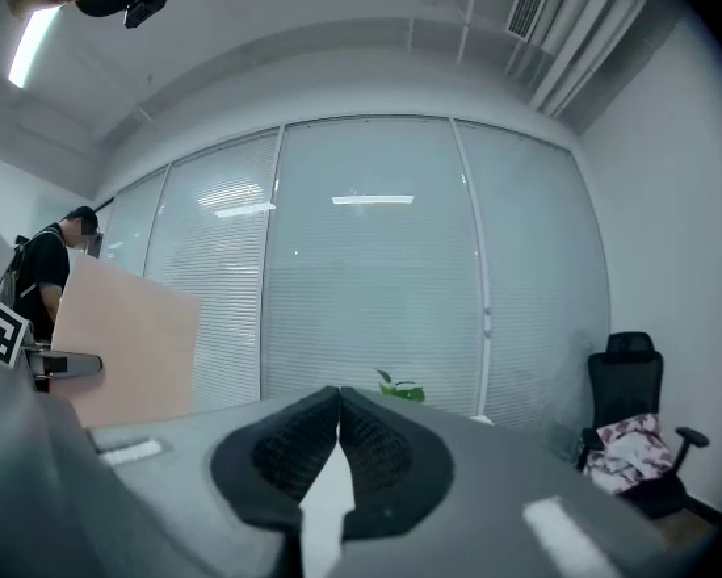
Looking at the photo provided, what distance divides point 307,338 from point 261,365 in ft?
0.924

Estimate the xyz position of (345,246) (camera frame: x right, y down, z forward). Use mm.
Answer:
(-70, -203, 927)

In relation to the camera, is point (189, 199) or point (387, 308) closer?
point (387, 308)

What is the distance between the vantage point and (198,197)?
39.60 inches

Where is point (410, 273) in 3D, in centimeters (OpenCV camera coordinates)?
(22.5, -6.9, 90.0)

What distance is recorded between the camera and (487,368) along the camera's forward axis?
828mm

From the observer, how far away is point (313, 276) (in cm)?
91.7

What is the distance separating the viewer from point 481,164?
3.153 ft

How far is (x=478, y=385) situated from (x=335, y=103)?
1.859 meters

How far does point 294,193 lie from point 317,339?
30.42 inches

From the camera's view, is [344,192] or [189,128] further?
[189,128]

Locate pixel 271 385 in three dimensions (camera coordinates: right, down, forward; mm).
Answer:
(-437, 483, 865)

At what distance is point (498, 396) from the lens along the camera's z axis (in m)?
0.814

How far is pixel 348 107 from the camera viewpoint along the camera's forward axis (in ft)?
3.388

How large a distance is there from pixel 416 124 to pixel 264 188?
1.006 metres

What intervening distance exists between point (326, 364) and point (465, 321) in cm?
66.8

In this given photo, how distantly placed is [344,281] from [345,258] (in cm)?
11.3

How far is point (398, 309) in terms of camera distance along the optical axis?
34.82 inches

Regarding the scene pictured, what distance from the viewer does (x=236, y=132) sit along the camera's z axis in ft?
3.427

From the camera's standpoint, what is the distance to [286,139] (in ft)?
3.364

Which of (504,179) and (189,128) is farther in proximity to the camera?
(189,128)
